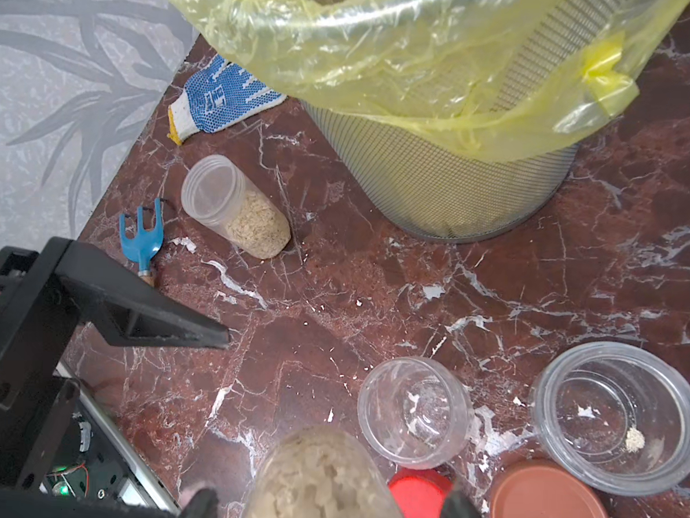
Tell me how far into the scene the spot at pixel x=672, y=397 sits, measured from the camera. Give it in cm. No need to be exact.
23
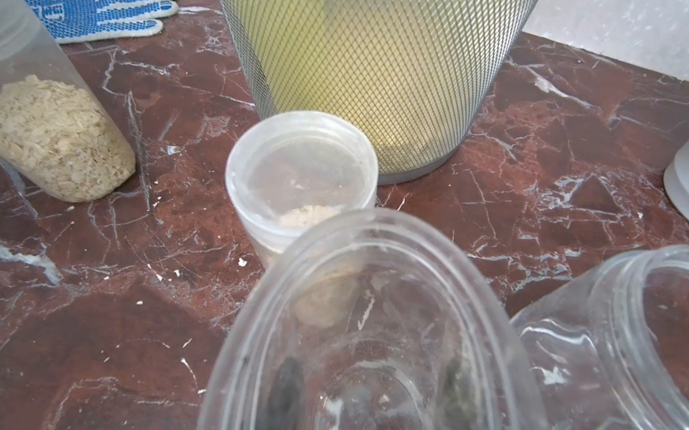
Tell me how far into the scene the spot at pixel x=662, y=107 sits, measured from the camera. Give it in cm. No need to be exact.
31
